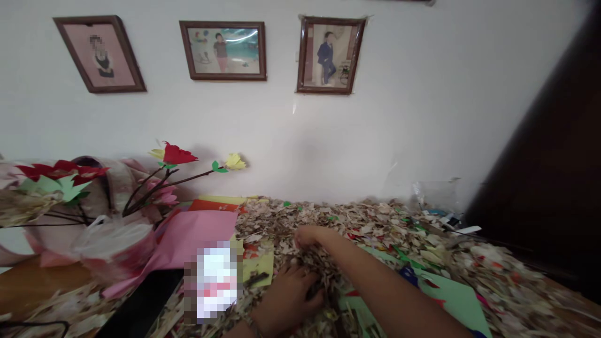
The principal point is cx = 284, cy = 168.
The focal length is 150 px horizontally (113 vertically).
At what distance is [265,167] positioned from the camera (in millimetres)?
537

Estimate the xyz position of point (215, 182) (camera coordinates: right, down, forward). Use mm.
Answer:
(-258, 68, 554)

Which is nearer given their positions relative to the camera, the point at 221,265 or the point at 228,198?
the point at 221,265

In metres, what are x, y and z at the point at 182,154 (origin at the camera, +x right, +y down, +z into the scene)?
(-0.245, -0.044, 0.356)

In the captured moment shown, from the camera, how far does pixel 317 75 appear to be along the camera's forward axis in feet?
1.29

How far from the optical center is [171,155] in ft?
1.16

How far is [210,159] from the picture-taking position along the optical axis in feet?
1.64

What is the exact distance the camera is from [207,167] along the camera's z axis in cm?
51.1

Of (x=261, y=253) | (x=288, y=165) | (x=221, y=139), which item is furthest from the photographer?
(x=288, y=165)

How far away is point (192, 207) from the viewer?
52.8cm

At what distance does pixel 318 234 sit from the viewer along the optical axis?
0.975ft

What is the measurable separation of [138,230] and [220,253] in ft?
0.70

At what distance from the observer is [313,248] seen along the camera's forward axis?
358 mm

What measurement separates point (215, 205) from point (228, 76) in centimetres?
52.3

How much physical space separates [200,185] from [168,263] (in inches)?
11.67

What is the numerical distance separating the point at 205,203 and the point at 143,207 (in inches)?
6.37

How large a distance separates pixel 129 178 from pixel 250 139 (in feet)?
1.14

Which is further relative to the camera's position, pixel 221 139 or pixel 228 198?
pixel 228 198

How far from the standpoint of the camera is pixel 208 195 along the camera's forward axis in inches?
22.31

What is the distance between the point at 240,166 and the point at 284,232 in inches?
11.90

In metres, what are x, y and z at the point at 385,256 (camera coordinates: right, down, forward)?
(0.250, 0.291, 0.370)

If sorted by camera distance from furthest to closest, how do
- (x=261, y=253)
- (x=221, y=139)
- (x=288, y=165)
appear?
1. (x=288, y=165)
2. (x=221, y=139)
3. (x=261, y=253)
